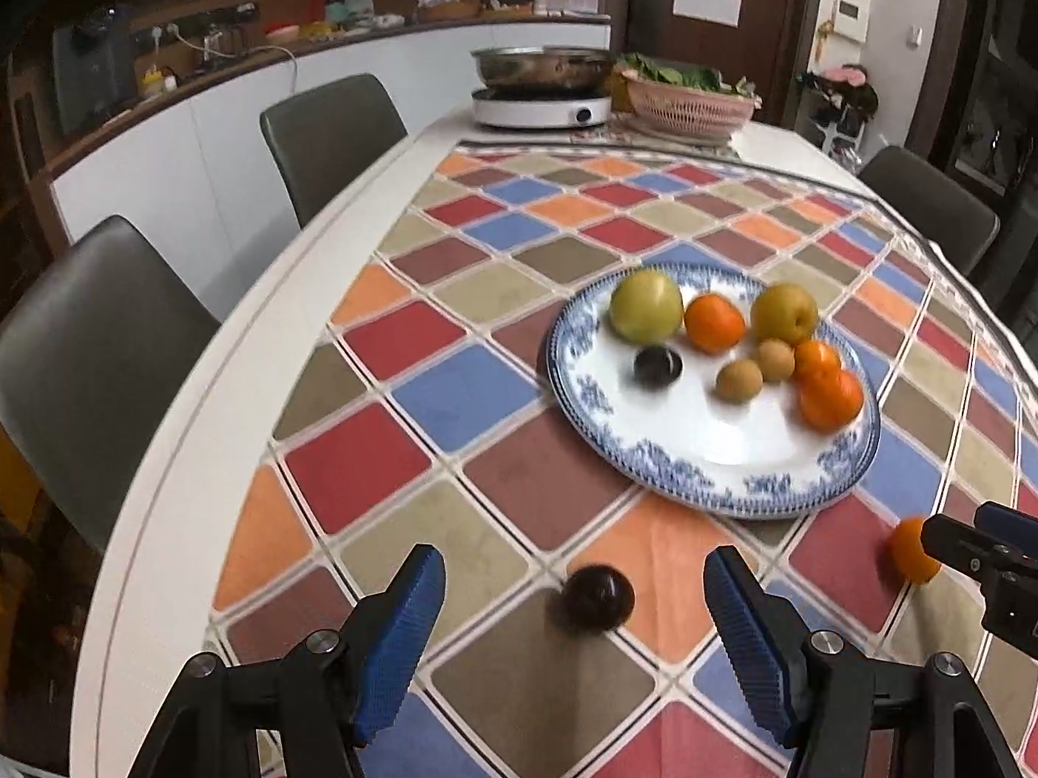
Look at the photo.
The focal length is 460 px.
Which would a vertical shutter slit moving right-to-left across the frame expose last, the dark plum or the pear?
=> The dark plum
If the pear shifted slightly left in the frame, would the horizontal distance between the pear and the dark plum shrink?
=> Yes
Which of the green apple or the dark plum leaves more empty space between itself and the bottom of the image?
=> The green apple
